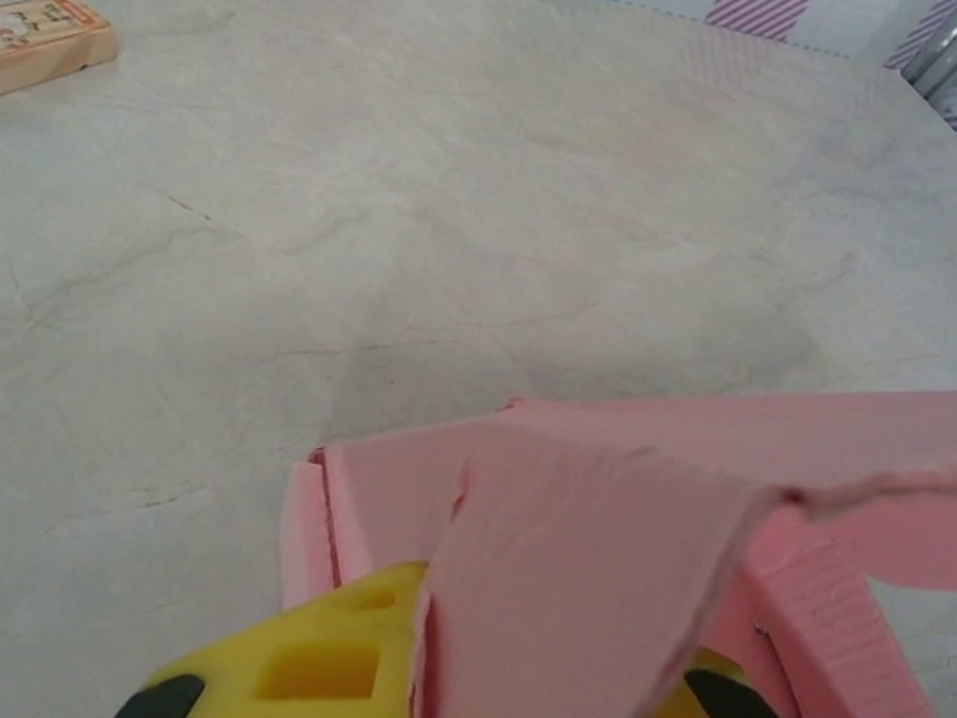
Query: Compute the left/right, up/down and forward/back components of the move to the box near (7, 48), in the hand frame.
A: left by 15.4 centimetres; down by 5.9 centimetres; forward by 20.2 centimetres B: left by 15.4 centimetres; up by 5.9 centimetres; forward by 20.2 centimetres C: right by 15.4 centimetres; down by 5.9 centimetres; forward by 20.2 centimetres D: right by 15.4 centimetres; up by 5.9 centimetres; forward by 20.2 centimetres
Result: B
